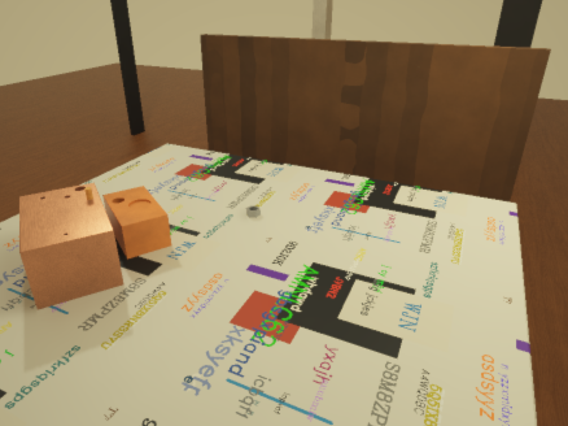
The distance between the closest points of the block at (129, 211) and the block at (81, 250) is 0.009 m.
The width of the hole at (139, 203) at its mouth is 0.030 m.
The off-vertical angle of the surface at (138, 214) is 87 degrees.
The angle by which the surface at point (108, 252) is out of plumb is 0 degrees.
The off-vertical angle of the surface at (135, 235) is 0 degrees.
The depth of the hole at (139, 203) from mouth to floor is 0.003 m.
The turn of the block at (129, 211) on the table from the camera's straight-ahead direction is 34 degrees.
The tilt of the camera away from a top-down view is 62 degrees.
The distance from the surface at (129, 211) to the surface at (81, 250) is 0.112 m.
